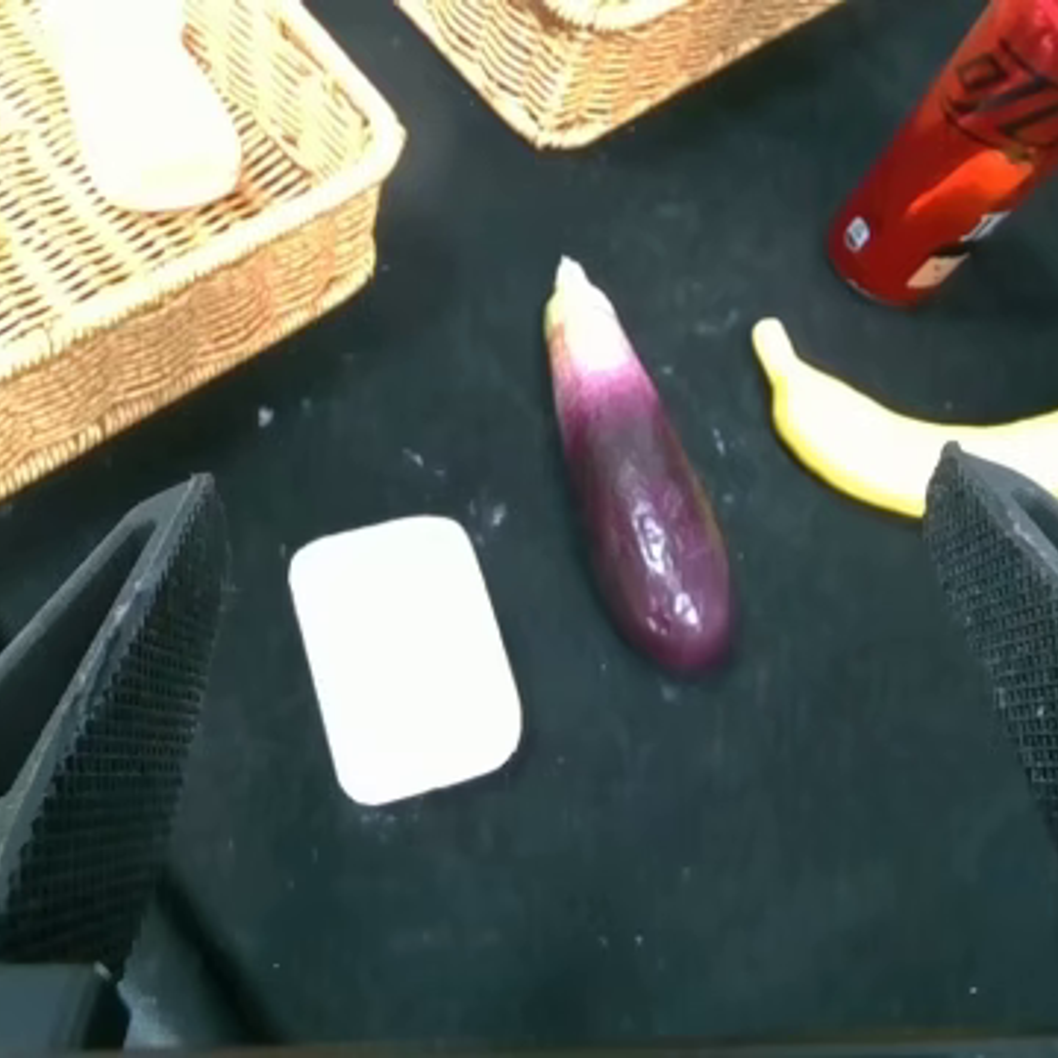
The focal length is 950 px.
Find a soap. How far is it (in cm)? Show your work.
Position in the image: (407, 653)
Edge pixels: (373, 527), (441, 789)
Size in the image = sqrt((441 - 373)**2 + (789 - 527)**2) = 271 px
Actual size ~ 8.6 cm
Depth = focal length * actual size / size in the image = 950 * 8.6 / 271 = 30.1 cm
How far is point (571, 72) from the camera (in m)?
0.384
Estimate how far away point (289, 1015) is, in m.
0.269
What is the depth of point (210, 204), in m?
0.362
